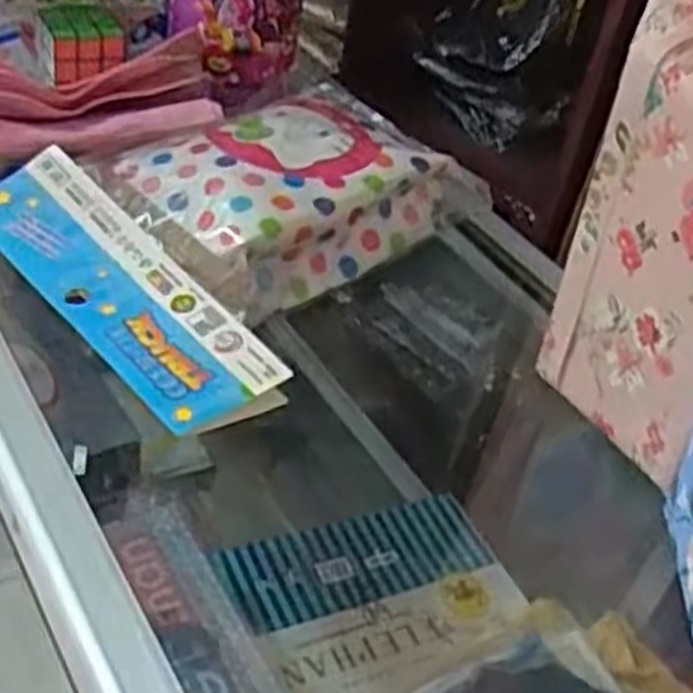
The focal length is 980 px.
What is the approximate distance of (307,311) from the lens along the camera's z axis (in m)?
1.195

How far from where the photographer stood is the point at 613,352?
51.4cm

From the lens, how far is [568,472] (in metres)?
1.116

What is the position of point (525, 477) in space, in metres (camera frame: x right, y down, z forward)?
(0.205, 0.150, 1.135)

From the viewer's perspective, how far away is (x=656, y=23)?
0.457m

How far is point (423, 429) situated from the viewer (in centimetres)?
124.3

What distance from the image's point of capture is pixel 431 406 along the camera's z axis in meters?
1.218

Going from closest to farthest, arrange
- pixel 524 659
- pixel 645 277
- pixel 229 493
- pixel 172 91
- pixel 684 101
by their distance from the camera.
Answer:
pixel 684 101 → pixel 645 277 → pixel 524 659 → pixel 172 91 → pixel 229 493

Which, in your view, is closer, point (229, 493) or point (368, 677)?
point (368, 677)

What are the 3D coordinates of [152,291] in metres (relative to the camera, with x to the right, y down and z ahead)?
(-0.105, -0.030, 0.528)

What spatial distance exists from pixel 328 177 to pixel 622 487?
2.196 ft

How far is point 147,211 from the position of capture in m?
0.556

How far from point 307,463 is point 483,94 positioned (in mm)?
564

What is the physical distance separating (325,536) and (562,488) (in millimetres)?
490

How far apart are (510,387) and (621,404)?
22.14 inches

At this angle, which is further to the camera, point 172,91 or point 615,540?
point 615,540

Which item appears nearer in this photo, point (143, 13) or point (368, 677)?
point (368, 677)

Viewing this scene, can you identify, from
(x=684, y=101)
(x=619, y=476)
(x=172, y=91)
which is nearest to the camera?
(x=684, y=101)

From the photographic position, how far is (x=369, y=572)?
2.322 ft

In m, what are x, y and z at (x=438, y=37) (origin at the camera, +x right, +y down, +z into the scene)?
(0.114, -0.383, 1.213)

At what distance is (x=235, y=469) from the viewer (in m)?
1.380

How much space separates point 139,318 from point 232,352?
55mm

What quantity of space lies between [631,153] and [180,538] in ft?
1.087
